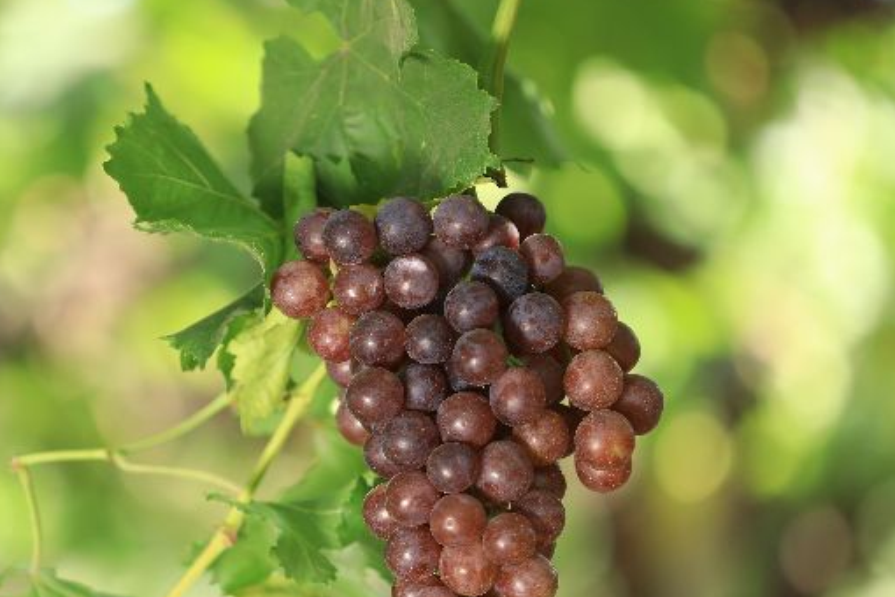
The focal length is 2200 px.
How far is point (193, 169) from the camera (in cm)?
71.3
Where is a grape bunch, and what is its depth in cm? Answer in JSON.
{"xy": [467, 397], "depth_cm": 65.3}
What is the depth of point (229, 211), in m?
0.71
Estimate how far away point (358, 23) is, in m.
0.72
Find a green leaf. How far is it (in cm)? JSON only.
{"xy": [185, 185], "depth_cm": 70.7}
